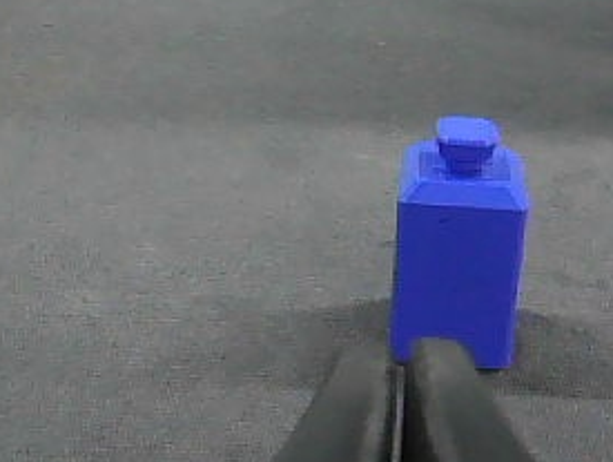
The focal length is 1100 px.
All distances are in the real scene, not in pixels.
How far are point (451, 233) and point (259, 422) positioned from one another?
0.308 feet

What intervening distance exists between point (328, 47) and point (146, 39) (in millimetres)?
120

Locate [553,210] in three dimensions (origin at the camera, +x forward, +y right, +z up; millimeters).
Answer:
(535, 121, 10)

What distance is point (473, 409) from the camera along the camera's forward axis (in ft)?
0.341

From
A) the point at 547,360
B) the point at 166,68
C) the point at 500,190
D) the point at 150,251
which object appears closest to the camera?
the point at 500,190

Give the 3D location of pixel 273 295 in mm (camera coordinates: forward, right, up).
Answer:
(465, -13, -27)

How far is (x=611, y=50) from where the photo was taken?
74.5 centimetres

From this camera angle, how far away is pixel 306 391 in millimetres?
409

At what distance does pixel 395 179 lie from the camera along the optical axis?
562 millimetres

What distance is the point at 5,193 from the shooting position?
54.2 cm

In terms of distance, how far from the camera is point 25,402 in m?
0.403

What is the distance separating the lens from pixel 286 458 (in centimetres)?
9.8

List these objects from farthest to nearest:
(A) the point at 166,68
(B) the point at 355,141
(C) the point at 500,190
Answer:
(A) the point at 166,68 > (B) the point at 355,141 > (C) the point at 500,190

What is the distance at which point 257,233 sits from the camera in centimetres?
51.1

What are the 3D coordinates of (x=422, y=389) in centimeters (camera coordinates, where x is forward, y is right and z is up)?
(10.7, 1.1, -1.5)

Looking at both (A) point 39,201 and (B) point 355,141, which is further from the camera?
(B) point 355,141

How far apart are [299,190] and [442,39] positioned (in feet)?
0.831

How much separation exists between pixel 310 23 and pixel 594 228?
12.82 inches

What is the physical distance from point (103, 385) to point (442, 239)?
0.436 ft

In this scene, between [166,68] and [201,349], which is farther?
[166,68]

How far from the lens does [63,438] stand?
0.387 meters

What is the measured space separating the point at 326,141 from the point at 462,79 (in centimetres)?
13.4

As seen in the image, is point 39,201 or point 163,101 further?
point 163,101
